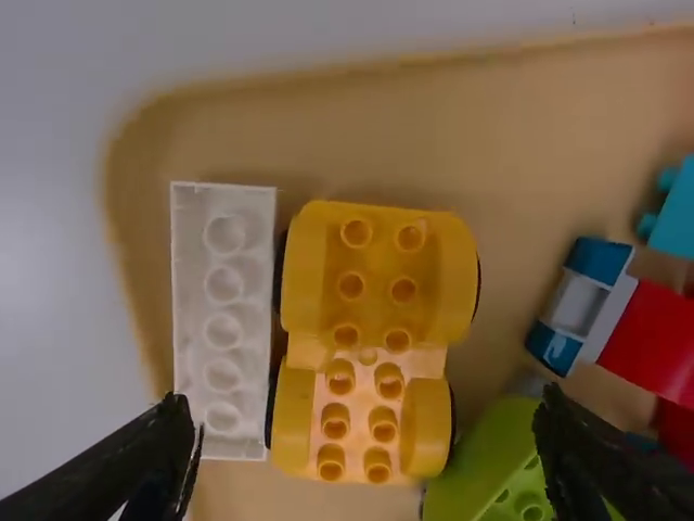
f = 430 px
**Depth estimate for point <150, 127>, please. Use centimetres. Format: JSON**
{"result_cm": 13.8}

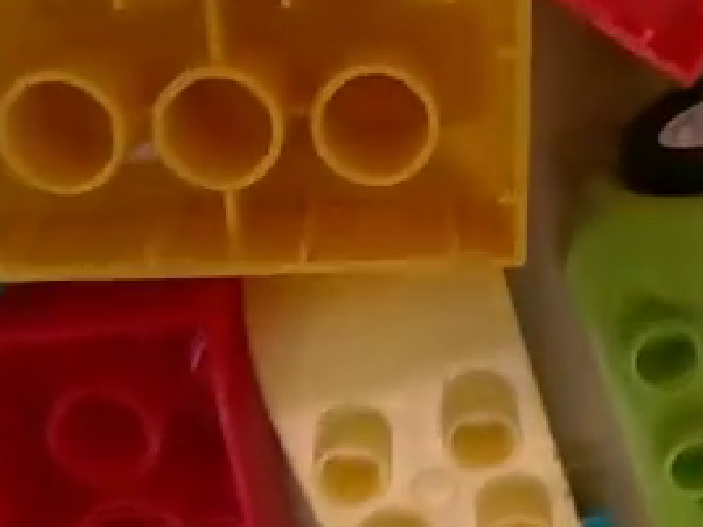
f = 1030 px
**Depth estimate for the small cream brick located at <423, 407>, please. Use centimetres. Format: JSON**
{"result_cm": 12.7}

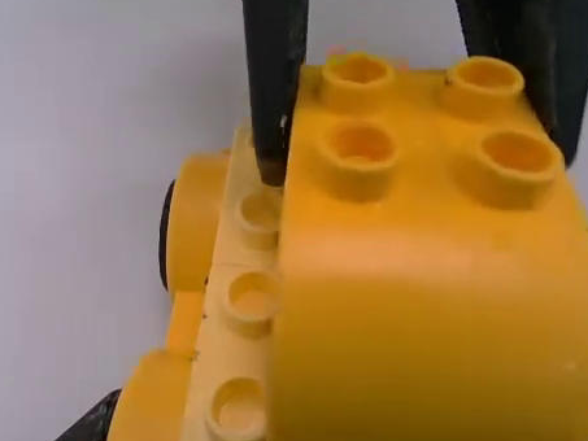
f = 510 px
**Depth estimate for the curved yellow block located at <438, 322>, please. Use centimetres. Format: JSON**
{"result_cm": 5.0}

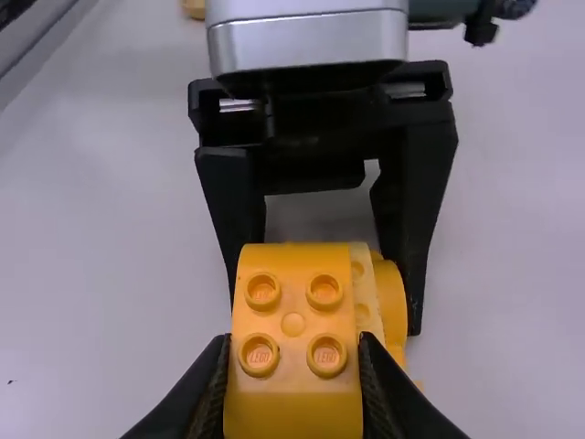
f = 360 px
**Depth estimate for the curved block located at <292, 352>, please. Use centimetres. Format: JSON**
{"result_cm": 8.7}

